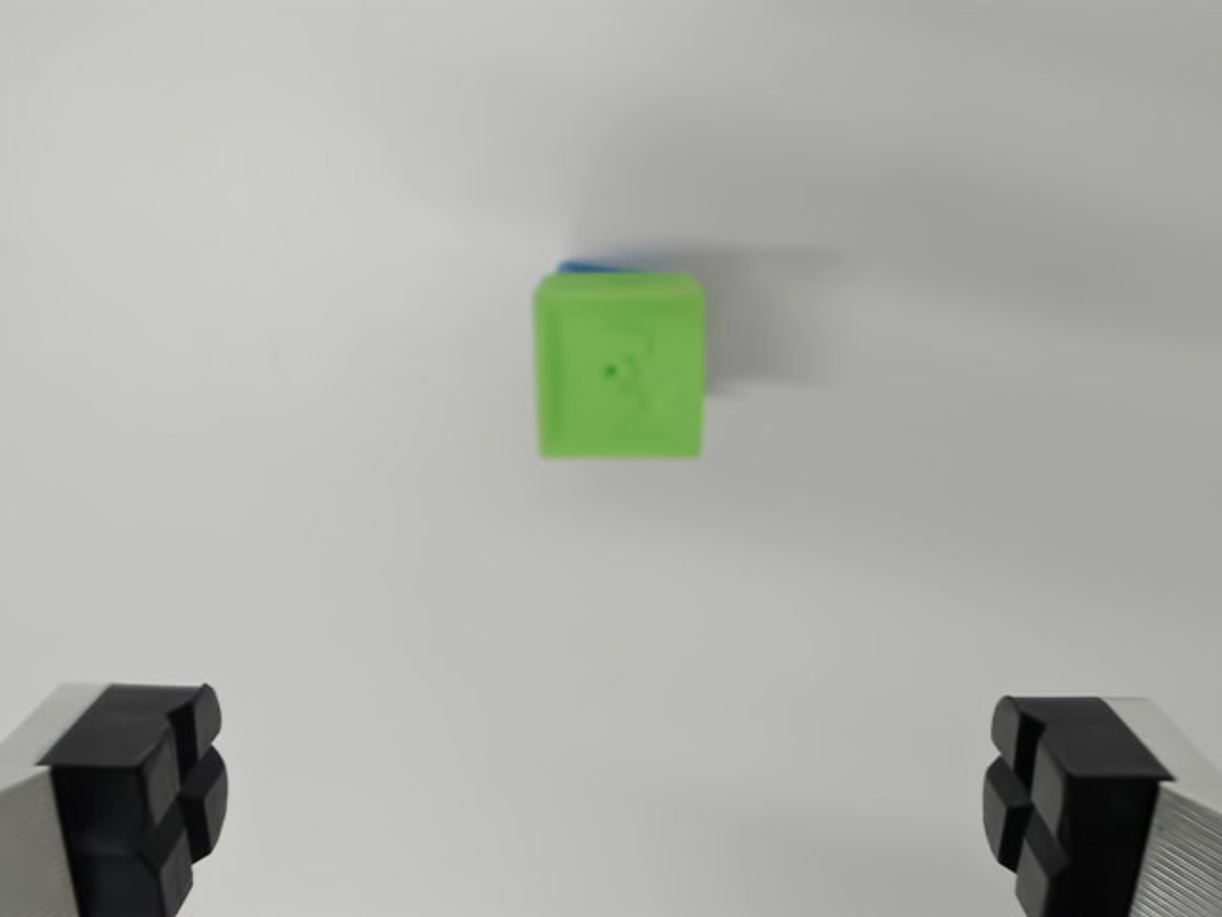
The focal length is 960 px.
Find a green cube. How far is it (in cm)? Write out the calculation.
Location: (617, 335)
Endpoints: (537, 364), (703, 364)
Apparent size = 703 - 537 = 166 px
Physical size ~ 5.4 cm
Depth = focal length * physical size / apparent size = 960 * 5.4 / 166 = 31.2 cm
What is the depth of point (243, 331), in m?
0.414
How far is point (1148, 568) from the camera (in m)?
0.441
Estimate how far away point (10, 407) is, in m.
0.424
